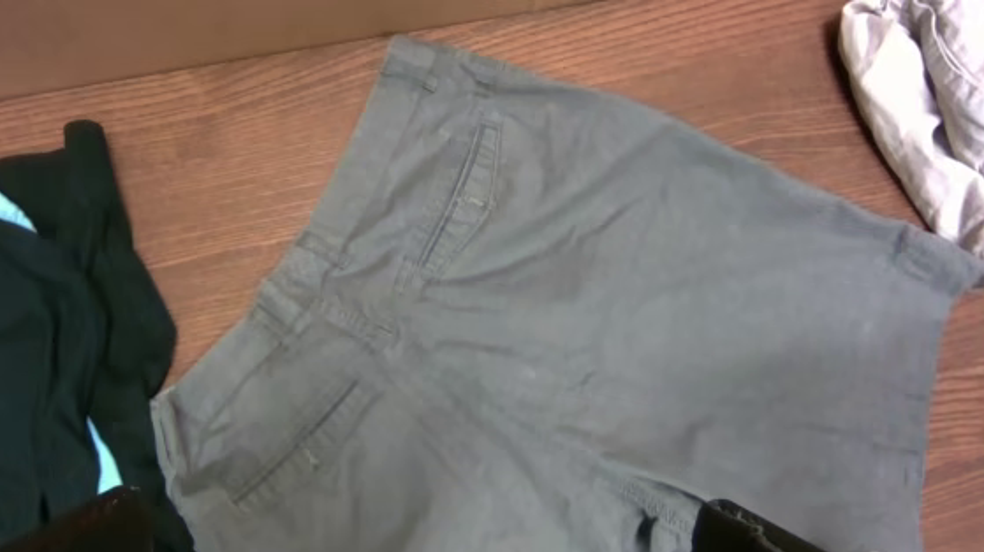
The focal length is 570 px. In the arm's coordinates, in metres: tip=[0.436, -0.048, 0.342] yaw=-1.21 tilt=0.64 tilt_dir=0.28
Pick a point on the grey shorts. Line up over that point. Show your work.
Grey shorts: at (585, 331)
Going straight down, the gripper lands at: (395, 443)
Gap right in the image ≈ 0.150 m
Gap up in the image ≈ 0.089 m
Image right, in the arm's axes = (cos(yaw), sin(yaw)) = (cos(-1.21), sin(-1.21)) = (0.353, -0.936)
Image up, in the arm's axes = (-sin(yaw), cos(yaw)) = (0.936, 0.353)
Move = gap right · image right + gap up · image up = 0.150 · (0.353, -0.936) + 0.089 · (0.936, 0.353) = (0.136, -0.109) m
Target = tip + move = (0.436, -0.048) + (0.136, -0.109) = (0.572, -0.157) m
Distance to move = √(0.136² + (-0.109)²) = 0.174 m
Already lined up (within 0.02 m)? 0.174 ≥ 0.02, so no
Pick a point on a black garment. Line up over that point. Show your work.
Black garment: at (18, 331)
Going straight down, the gripper lands at: (395, 443)
Gap right in the image ≈ -0.269 m
Gap up in the image ≈ 0.075 m
Image right, in the arm's axes = (cos(yaw), sin(yaw)) = (cos(-1.21), sin(-1.21)) = (0.353, -0.936)
Image up, in the arm's axes = (-sin(yaw), cos(yaw)) = (0.936, 0.353)
Move = gap right · image right + gap up · image up = -0.269 · (0.353, -0.936) + 0.075 · (0.936, 0.353) = (-0.025, 0.278) m
Target = tip + move = (0.436, -0.048) + (-0.025, 0.278) = (0.411, 0.230) m
Distance to move = √((-0.025)² + 0.278²) = 0.279 m
Already lined up (within 0.02 m)? 0.279 ≥ 0.02, so no
